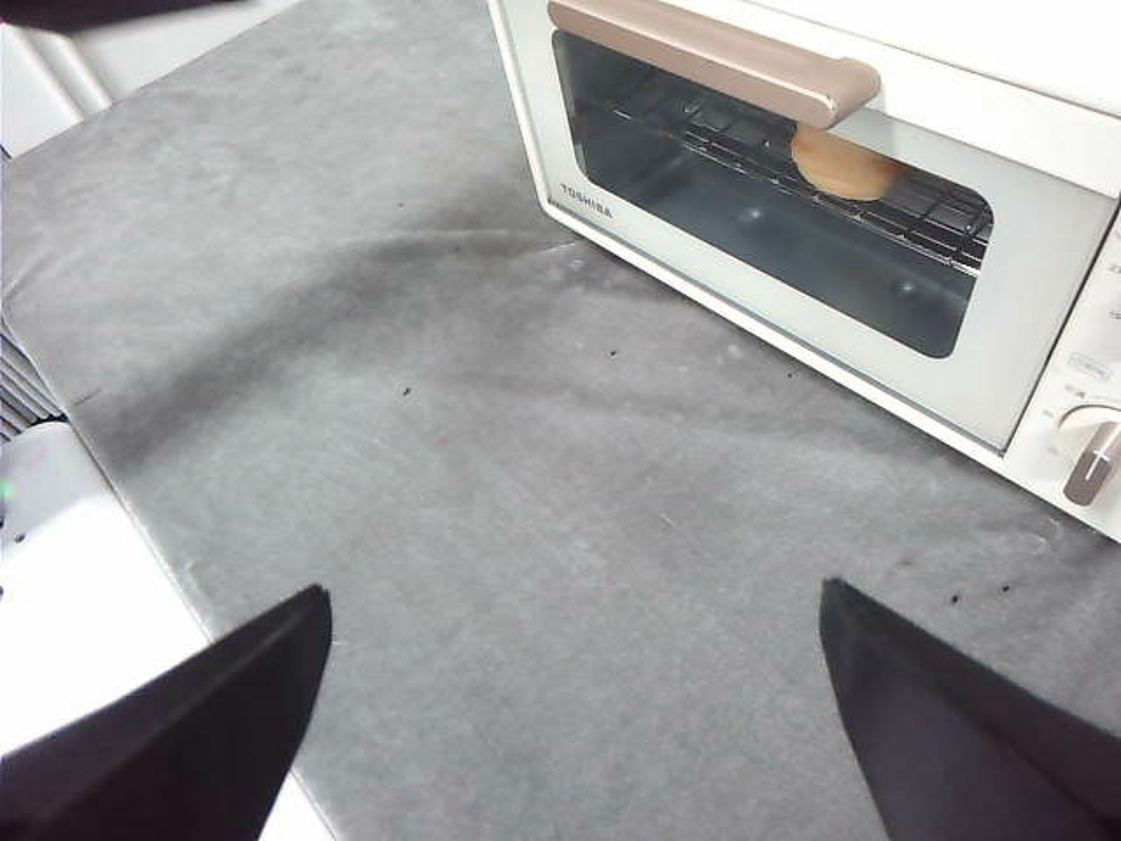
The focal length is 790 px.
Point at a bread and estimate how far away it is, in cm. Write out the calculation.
Pixel: (841, 165)
Edges: (790, 147), (888, 189)
Size in the image = √((888 - 790)² + (189 - 147)²) = 107 px
Physical size ≈ 4.9 cm
Depth = focal length · physical size / size in the image = 790 · 4.9 / 107 = 36.2 cm
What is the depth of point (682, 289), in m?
0.450
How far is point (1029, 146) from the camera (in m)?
0.237
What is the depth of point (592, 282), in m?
0.491
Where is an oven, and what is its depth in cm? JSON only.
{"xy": [1053, 265], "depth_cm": 26.0}
